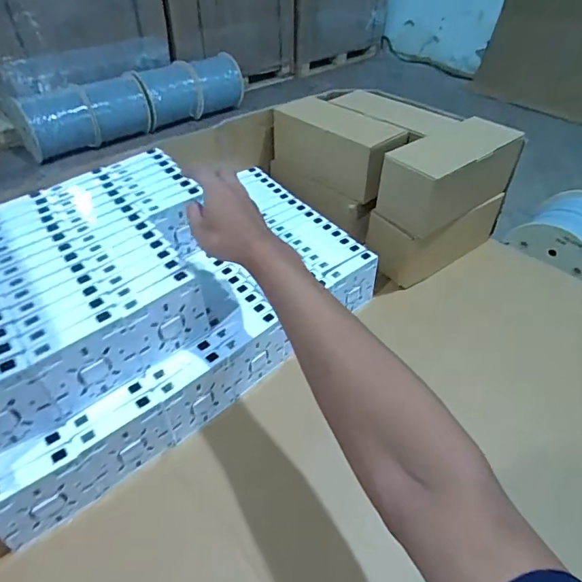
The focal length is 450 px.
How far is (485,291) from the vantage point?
2.224 ft

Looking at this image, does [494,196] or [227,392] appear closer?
[227,392]

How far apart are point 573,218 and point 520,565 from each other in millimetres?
1714

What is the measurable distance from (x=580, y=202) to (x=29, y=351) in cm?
186.2

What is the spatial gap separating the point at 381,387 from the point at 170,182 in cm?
43.4

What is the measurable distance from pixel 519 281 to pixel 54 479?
2.105 feet

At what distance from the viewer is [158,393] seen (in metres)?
0.471

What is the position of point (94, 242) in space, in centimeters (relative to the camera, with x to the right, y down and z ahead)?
(-22.8, -5.6, 51.8)

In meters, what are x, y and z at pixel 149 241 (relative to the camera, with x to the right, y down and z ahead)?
(-0.164, -0.058, 0.517)

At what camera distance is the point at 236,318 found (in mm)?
551

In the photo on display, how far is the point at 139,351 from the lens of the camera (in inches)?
18.46

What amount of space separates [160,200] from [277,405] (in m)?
0.304

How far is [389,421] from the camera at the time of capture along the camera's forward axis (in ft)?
0.985

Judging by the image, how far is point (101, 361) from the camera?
441mm

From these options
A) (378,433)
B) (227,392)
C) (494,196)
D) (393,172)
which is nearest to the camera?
(378,433)

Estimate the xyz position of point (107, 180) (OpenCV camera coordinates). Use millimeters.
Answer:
(-250, -150, 607)

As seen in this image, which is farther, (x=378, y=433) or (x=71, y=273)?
(x=71, y=273)

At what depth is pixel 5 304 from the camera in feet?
1.442

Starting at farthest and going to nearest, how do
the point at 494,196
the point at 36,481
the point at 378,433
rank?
the point at 494,196
the point at 36,481
the point at 378,433

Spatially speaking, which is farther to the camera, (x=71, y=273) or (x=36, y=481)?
(x=71, y=273)

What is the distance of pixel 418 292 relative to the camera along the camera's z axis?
0.697 meters

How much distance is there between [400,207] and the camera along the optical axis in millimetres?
649

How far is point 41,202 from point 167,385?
296mm
